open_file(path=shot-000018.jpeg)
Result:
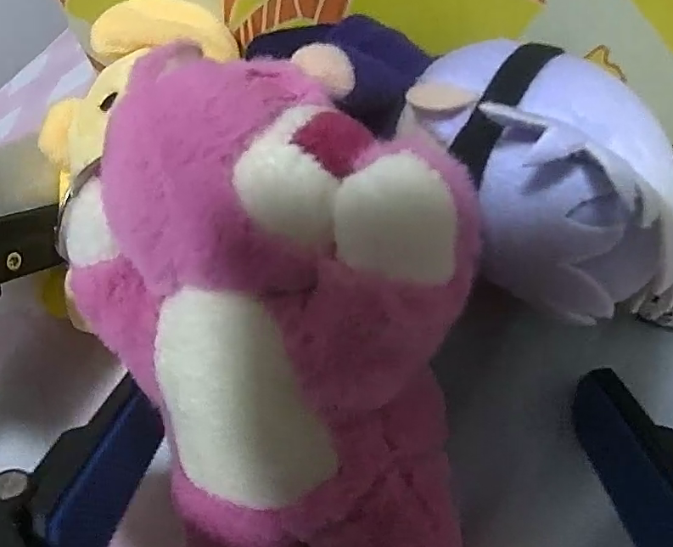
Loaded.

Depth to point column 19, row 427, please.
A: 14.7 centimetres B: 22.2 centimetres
A
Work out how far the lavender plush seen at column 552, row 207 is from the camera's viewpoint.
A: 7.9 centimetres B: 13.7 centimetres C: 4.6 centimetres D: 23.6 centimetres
A
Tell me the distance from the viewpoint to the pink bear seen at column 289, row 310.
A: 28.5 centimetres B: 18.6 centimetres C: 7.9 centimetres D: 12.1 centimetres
C
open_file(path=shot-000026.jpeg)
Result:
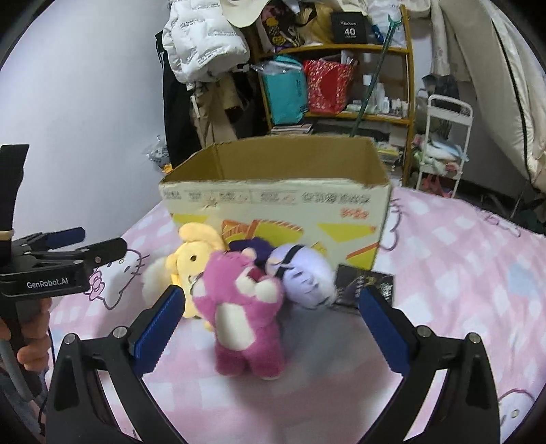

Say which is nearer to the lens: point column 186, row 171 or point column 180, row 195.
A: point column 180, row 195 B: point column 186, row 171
A
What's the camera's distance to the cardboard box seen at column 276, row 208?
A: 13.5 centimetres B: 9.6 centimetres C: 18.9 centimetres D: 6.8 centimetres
C
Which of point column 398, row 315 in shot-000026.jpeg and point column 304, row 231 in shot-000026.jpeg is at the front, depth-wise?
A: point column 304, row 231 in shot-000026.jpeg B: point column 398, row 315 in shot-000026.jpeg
B
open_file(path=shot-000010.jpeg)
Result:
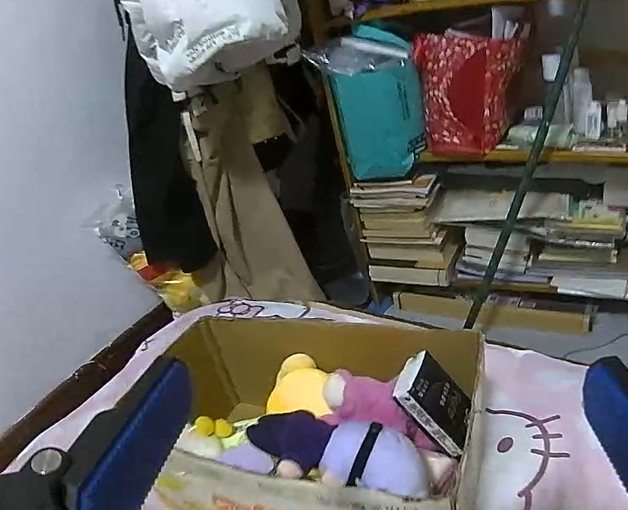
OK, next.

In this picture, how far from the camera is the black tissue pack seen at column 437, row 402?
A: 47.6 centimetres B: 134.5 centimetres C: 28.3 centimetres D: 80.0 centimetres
C
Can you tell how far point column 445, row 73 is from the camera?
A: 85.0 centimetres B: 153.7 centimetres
A
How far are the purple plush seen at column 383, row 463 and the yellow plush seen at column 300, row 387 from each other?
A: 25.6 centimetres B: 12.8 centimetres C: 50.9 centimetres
B
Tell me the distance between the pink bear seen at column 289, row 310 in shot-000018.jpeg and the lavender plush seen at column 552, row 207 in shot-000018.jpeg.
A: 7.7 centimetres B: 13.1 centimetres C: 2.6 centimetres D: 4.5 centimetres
D
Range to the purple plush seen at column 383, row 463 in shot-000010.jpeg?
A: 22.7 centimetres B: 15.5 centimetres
A
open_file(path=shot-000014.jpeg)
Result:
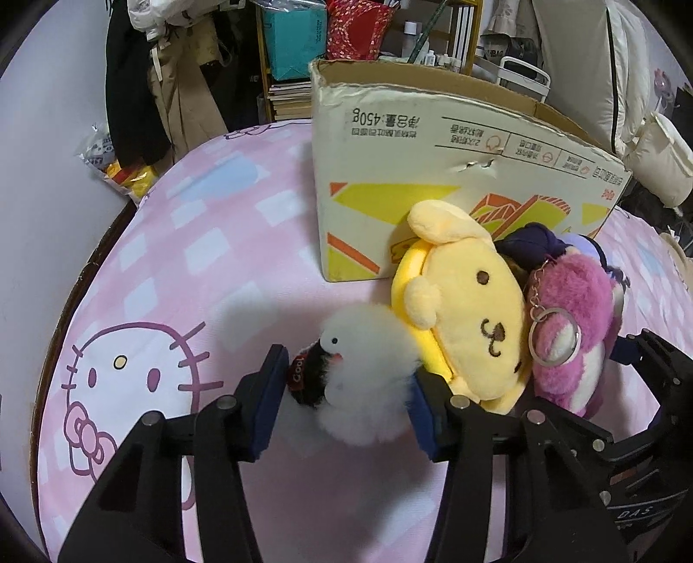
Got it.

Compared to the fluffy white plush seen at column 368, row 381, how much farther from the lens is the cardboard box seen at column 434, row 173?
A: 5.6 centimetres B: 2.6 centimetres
B
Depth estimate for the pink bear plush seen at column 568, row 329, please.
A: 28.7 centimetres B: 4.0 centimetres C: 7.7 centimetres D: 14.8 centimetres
C
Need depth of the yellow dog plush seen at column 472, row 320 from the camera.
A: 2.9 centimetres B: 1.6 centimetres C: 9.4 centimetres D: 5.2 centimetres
C
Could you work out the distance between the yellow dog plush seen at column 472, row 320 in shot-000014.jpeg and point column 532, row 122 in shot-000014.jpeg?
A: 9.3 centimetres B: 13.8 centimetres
A
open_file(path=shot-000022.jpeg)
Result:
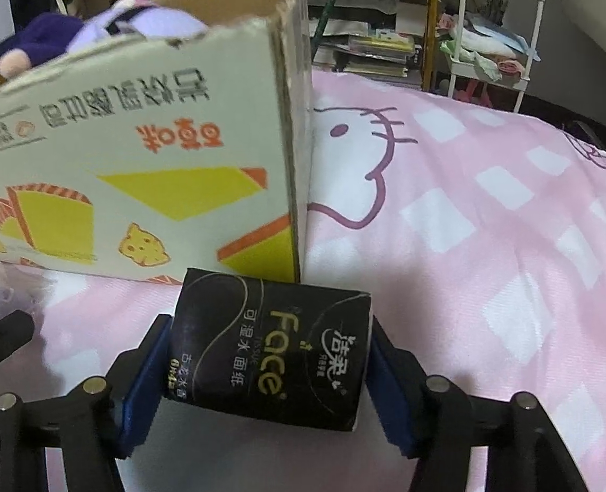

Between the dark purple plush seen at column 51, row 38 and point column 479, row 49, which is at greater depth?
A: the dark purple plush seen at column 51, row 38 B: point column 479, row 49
B
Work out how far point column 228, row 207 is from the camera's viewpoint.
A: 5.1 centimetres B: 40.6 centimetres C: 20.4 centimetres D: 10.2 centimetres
D
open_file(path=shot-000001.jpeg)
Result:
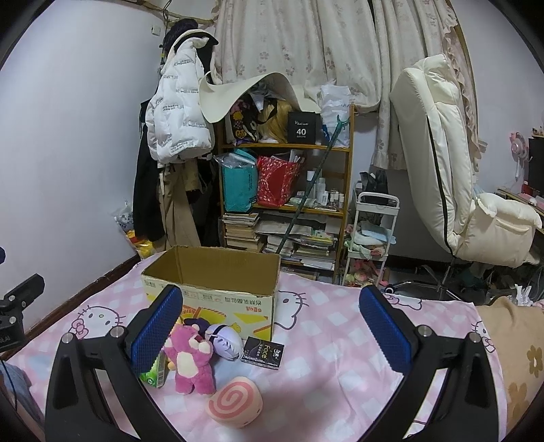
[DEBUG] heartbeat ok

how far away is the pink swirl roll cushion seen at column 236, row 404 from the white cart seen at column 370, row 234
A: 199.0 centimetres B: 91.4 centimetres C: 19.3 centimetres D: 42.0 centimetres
B
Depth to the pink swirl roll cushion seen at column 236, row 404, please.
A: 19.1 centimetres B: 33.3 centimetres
A
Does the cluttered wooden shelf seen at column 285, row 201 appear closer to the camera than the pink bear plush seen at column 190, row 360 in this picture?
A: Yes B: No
B
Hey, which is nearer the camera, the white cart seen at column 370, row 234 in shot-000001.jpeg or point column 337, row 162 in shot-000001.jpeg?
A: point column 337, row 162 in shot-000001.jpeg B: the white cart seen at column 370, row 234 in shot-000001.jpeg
B
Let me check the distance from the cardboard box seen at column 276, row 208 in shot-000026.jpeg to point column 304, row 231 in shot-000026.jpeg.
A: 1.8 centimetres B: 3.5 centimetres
B
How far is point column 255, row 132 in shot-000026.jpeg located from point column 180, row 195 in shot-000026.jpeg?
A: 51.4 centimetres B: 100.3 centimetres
B
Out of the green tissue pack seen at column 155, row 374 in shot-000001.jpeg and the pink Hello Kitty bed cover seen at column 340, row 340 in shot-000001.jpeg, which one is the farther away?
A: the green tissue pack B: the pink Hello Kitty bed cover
B
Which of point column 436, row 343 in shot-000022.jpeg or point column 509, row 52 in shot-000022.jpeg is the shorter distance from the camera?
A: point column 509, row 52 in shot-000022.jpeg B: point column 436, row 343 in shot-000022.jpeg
B
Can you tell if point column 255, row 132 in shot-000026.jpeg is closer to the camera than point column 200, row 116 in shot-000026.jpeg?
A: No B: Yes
A
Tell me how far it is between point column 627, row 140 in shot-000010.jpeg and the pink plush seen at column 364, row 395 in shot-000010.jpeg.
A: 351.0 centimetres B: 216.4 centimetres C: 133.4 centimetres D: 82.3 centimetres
D
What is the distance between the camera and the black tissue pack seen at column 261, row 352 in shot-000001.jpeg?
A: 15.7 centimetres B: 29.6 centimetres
B
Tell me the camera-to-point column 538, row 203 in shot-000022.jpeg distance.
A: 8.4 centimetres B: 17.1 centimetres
B
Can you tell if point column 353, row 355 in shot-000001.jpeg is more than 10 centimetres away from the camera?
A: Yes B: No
A
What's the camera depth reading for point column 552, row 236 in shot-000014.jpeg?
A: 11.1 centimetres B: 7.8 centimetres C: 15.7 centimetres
A
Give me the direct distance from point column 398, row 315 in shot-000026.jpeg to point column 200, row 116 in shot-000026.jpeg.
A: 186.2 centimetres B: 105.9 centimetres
B
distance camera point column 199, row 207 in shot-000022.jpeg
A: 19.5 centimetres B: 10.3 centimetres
B
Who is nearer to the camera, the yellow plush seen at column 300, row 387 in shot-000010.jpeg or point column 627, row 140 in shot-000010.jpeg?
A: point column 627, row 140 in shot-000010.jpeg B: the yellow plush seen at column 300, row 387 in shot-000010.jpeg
B
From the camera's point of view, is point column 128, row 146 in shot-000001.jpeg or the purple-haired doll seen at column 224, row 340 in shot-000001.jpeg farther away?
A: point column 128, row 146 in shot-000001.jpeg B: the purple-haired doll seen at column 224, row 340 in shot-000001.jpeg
A
